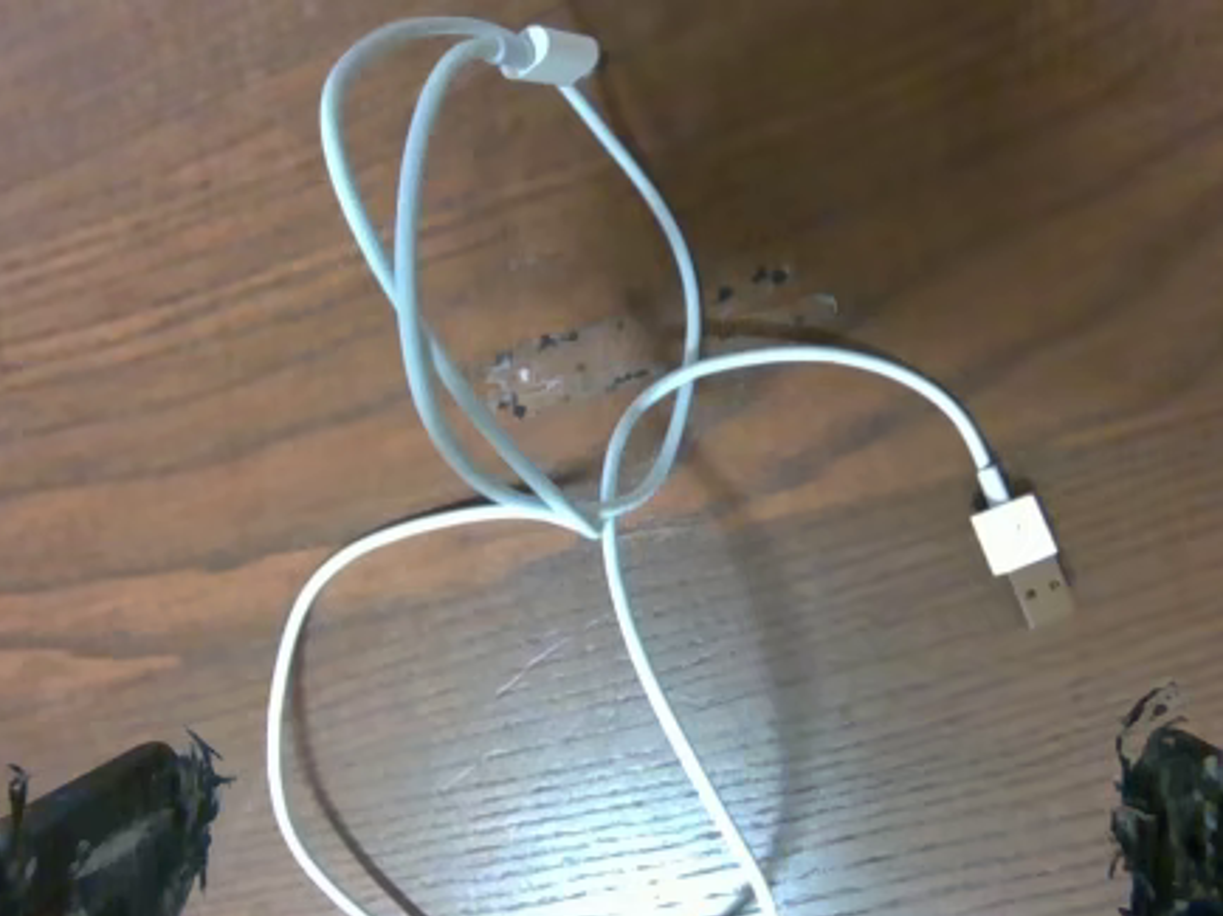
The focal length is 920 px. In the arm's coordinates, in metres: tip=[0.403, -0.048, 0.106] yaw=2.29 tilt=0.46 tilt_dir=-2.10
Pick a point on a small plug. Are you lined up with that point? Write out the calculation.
Small plug: pixel (1013, 531)
Going straight down, the gripper lands at: (724, 662)
Gap right in the image ≈ 0.060 m
Gap up in the image ≈ 0.031 m
Image right, in the arm's axes = (cos(yaw), sin(yaw)) = (cos(2.29), sin(2.29)) = (-0.659, 0.752)
Image up, in the arm's axes = (-sin(yaw), cos(yaw)) = (-0.752, -0.659)
Move = gap right * image right + gap up * image up = 0.060 * (-0.659, 0.752) + 0.031 * (-0.752, -0.659) = (-0.063, 0.025) m
Goal = tip + move = (0.403, -0.048) + (-0.063, 0.025) = (0.340, -0.023) m
Distance to move = sqrt((-0.063)^2 + 0.025^2) = 0.068 m
Lined up (within 0.02 m)? 0.068 >= 0.02, so no
